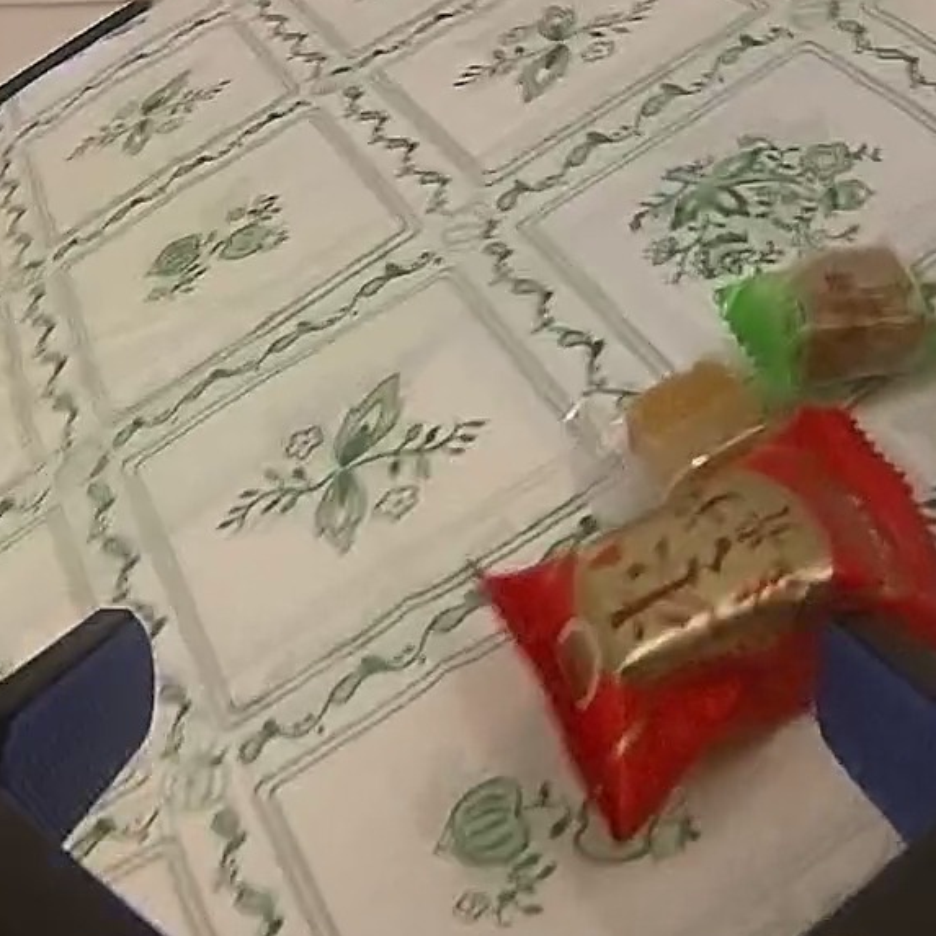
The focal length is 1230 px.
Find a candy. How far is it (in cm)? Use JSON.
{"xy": [830, 320], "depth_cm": 19.7}
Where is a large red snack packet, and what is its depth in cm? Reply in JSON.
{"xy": [667, 637], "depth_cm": 16.0}
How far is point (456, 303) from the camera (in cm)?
26.0
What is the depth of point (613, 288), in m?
0.247
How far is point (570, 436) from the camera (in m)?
0.225
